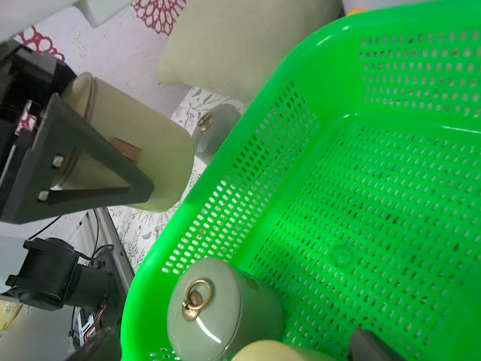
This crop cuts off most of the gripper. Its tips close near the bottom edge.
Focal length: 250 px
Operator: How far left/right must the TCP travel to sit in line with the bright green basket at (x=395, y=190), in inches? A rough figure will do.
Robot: Around 6 in right.
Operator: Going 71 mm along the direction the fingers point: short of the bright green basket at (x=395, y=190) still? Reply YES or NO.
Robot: YES.
